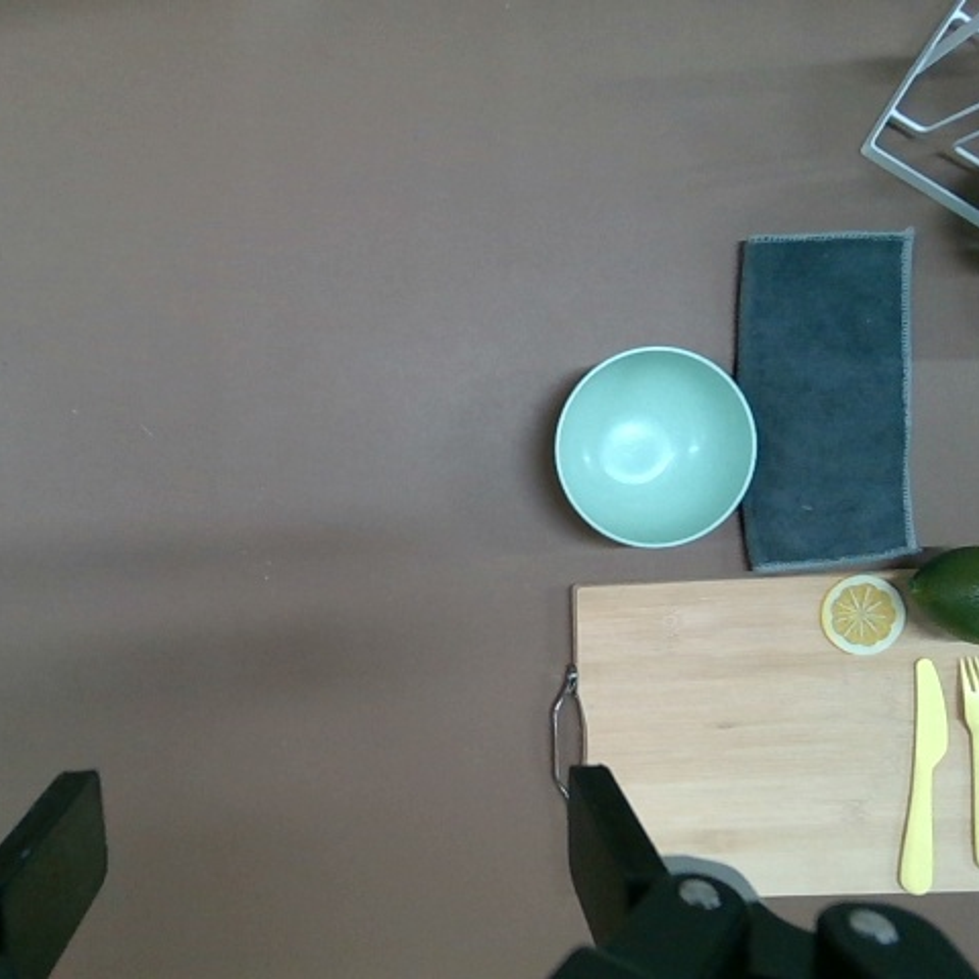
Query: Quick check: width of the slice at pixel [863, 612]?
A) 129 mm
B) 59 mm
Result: B
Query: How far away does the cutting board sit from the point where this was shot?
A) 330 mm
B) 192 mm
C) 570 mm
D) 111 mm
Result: C
